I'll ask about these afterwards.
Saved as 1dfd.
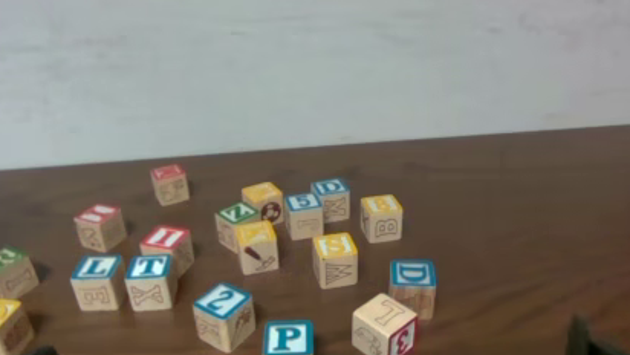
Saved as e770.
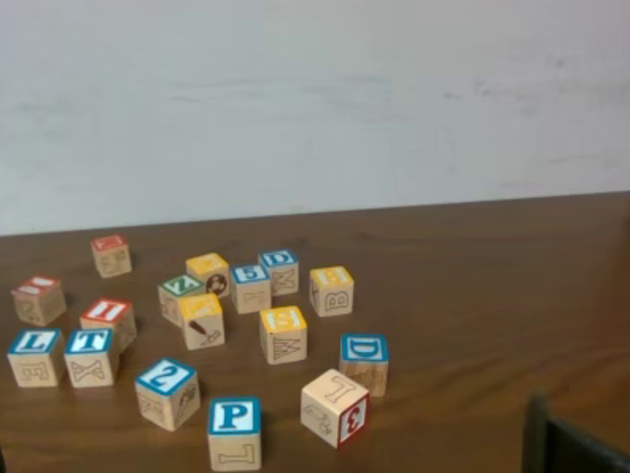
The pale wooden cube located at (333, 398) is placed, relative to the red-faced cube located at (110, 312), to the right in this shot.
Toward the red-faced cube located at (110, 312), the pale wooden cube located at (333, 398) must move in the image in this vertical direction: up.
